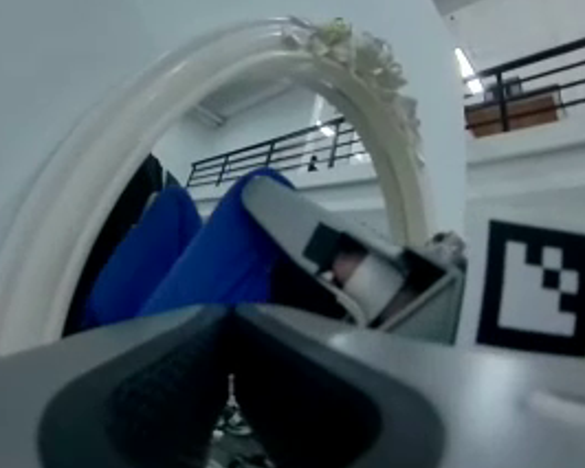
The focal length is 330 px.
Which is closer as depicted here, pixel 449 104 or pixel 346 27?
pixel 346 27

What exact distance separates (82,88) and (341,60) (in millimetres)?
280

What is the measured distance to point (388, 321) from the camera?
13.9 centimetres

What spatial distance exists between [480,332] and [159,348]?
113 mm

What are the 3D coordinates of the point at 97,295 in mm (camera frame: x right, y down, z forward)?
(-116, 43, 185)

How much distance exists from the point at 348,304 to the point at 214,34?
22.6 cm

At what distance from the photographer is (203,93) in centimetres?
22.8

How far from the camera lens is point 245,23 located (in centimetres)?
25.4

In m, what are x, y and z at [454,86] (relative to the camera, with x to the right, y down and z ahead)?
(0.429, -0.352, 0.779)

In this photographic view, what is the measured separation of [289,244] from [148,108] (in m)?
0.130

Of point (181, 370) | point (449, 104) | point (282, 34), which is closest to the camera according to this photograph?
point (181, 370)

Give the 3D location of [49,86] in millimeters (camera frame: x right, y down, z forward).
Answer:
(-160, -92, 165)

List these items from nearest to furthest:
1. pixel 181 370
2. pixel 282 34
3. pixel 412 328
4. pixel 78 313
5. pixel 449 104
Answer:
pixel 181 370
pixel 412 328
pixel 78 313
pixel 282 34
pixel 449 104

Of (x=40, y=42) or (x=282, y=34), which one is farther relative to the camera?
(x=282, y=34)

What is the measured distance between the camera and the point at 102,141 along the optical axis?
17.6 centimetres

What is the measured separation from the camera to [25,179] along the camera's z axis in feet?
0.539

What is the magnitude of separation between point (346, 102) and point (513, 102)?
9.240 ft

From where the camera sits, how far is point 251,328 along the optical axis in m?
0.106

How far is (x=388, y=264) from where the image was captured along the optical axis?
15.5 cm

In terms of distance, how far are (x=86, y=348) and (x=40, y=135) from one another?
169mm

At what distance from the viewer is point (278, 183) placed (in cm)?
19.7

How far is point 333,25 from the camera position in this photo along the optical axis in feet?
1.044

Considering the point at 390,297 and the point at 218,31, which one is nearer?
the point at 390,297
